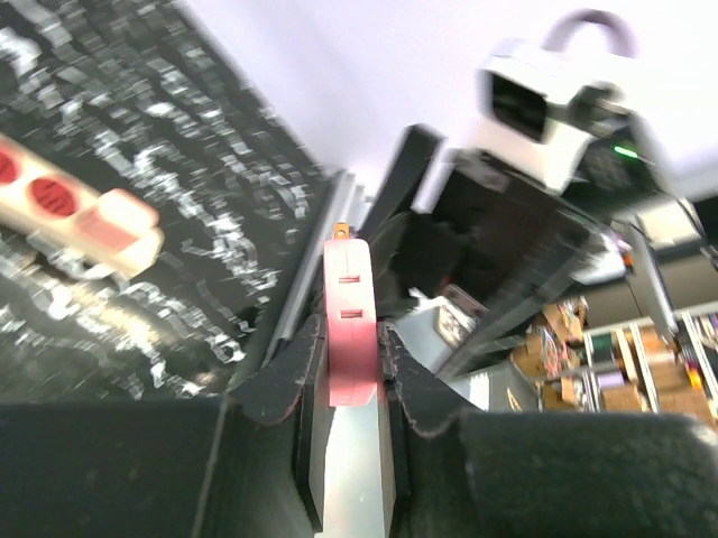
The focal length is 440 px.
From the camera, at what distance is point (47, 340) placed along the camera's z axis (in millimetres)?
347

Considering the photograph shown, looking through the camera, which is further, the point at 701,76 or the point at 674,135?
the point at 674,135

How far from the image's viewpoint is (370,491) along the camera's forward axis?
0.592 m

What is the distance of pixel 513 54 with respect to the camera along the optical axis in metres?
0.213

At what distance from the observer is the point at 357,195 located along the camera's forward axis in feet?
2.662

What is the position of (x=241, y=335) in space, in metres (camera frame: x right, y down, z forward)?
(-0.137, 0.072, 0.504)

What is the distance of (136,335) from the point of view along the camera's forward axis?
1.333 ft

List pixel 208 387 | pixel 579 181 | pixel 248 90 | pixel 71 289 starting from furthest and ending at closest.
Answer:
pixel 248 90 > pixel 208 387 > pixel 71 289 > pixel 579 181

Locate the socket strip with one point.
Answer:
(107,219)

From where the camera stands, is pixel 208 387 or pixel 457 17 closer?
pixel 208 387

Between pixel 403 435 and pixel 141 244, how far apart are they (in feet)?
1.316

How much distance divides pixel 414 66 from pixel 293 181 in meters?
0.251

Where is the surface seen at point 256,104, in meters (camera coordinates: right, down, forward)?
(-0.157, -0.254, 0.657)

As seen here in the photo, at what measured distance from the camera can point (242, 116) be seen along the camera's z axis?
2.050 ft

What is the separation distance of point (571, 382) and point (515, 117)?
3.808 m

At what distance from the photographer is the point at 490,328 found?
222mm

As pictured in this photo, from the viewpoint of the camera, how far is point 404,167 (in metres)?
0.255

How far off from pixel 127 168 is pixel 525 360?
3566 millimetres
